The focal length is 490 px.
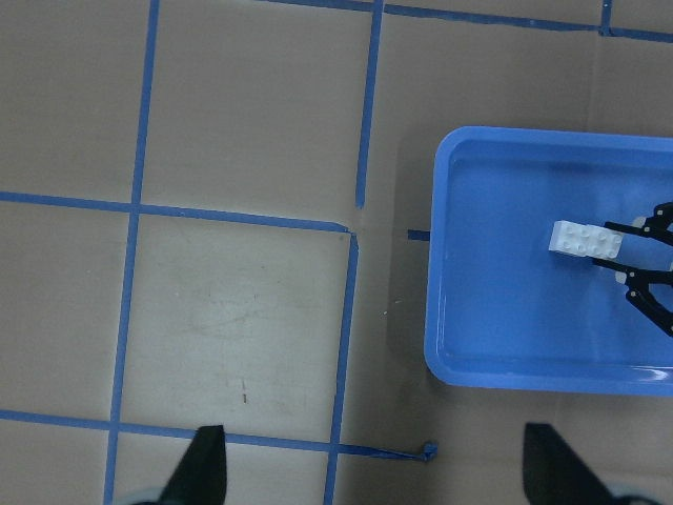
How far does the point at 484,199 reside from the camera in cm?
52.4

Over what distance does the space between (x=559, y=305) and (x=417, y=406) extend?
188 millimetres

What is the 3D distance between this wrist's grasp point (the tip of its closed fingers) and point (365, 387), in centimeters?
37.6

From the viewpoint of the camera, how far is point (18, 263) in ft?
1.725

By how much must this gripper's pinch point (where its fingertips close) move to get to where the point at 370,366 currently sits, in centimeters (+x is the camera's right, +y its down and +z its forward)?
(2.0, 6.6, 36.5)

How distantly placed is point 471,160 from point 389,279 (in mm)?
155

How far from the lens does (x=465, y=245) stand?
0.525 meters

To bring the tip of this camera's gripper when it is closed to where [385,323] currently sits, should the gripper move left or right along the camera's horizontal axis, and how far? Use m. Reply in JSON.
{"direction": "right", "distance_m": 0.036}

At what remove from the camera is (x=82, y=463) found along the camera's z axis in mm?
528

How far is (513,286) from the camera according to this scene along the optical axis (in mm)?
525

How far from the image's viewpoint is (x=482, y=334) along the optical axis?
1.724 ft

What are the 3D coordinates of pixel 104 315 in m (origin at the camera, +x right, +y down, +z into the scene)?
(-0.256, 0.068, 0.526)

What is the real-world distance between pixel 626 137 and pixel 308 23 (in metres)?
0.350

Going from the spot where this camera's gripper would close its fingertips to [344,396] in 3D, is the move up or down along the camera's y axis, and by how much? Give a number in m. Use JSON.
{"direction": "down", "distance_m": 0.098}

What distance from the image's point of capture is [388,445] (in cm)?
52.6

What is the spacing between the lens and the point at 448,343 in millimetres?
525

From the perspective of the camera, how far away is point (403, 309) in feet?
1.723

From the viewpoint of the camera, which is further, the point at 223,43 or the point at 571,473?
the point at 223,43

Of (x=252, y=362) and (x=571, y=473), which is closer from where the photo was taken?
(x=571, y=473)

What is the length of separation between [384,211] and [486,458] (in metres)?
0.289

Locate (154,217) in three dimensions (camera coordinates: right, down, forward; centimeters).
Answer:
(-20.2, -3.7, 52.5)

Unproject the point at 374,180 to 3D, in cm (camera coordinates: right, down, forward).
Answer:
(3.7, -7.7, 52.5)

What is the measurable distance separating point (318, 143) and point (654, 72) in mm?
372

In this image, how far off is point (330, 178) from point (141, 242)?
21.6 centimetres
